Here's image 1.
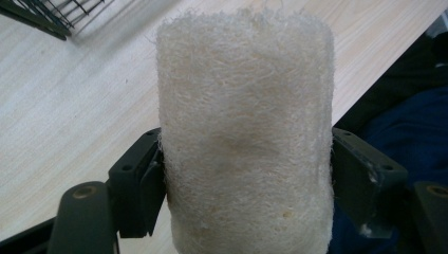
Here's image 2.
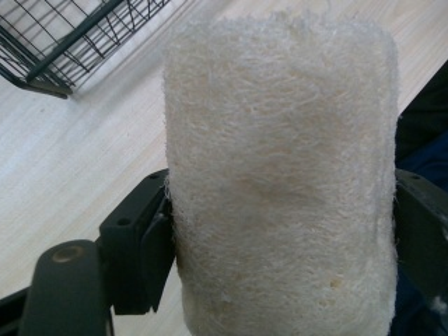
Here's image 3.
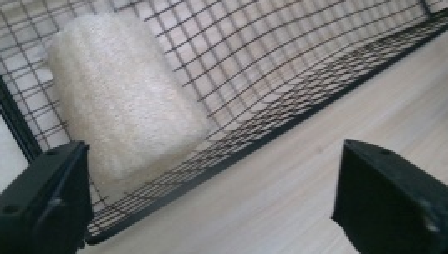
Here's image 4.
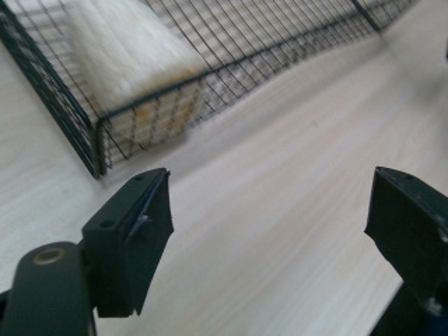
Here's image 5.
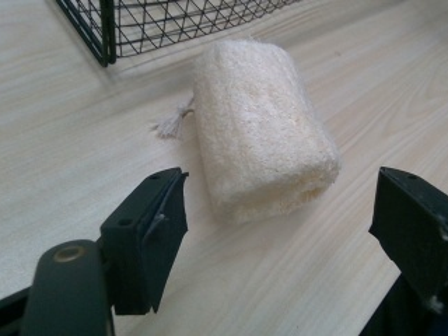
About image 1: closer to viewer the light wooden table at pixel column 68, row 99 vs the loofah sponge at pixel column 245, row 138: The loofah sponge
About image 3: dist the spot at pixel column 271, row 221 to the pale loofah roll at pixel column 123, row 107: 6 inches
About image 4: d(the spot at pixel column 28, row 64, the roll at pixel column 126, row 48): 3 inches
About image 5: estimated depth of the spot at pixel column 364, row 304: 7 inches
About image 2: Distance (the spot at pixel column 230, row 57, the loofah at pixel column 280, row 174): 1 inch
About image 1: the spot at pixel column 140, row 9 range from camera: 6 inches
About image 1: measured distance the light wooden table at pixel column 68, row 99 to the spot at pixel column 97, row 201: 5 inches
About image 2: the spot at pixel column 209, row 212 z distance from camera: 3 inches
